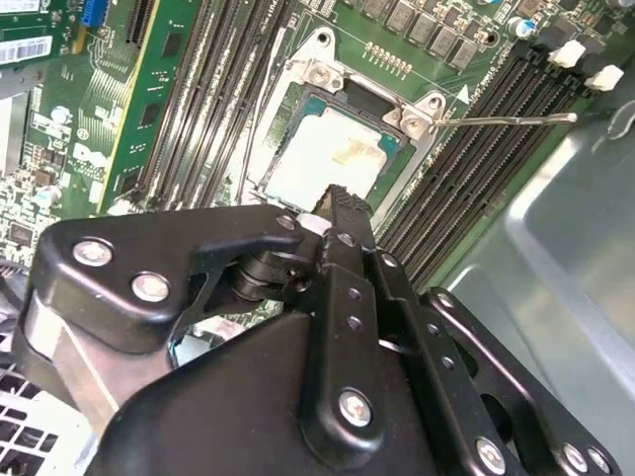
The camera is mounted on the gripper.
### Is it the case that pixel [380, 416] lies farther from the camera than pixel [8, 263]?
no

### How far away from the viewer does pixel [56, 359] sit, in cm? Digits only.
6.9

### distance from camera to pixel [338, 114], in cm? Digits only.
17.6

### Is it pixel [158, 173] or pixel [152, 304] that's farther from the camera?
pixel [158, 173]

### dist pixel [531, 294] to pixel [158, 173], in cm? Digits only.
17.8

### Find the distance between pixel [531, 294] and the camera. [cm] Digits only.
17.2

### Say how far pixel [380, 416] is from pixel [56, 359]. [cm] Digits only.
5.6

